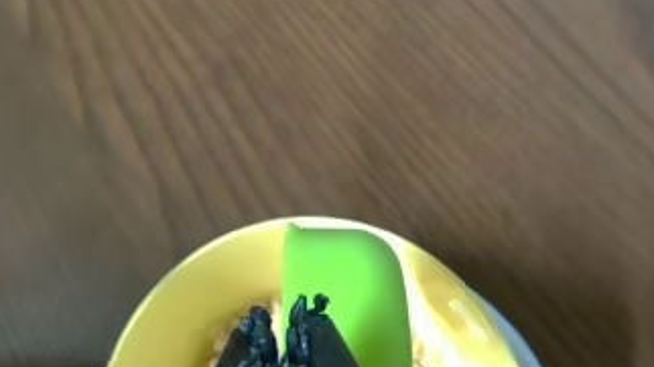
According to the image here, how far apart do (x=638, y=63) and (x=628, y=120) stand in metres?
0.031

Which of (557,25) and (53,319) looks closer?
(53,319)

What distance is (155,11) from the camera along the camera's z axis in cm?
34.9

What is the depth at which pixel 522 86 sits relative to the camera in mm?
312

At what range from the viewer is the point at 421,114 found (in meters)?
0.310

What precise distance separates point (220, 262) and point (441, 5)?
0.192 metres

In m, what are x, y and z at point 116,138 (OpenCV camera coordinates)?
(-0.105, -0.022, 0.319)

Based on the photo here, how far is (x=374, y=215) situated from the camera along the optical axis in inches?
11.53

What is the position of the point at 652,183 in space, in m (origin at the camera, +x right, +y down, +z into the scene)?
(0.135, -0.001, 0.288)

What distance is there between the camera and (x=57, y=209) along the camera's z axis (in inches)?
12.07

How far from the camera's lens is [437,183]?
0.971 feet

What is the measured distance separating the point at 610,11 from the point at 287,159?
0.560 feet

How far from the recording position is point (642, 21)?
12.60 inches

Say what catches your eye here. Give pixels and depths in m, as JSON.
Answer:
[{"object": "scoop", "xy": [346, 292], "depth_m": 0.117}, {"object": "bowl", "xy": [153, 365], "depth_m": 0.206}]

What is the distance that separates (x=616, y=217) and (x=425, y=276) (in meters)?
0.126

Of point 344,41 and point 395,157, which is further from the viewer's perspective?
point 344,41

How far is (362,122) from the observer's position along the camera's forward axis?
0.311m

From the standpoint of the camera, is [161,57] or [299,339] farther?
[161,57]
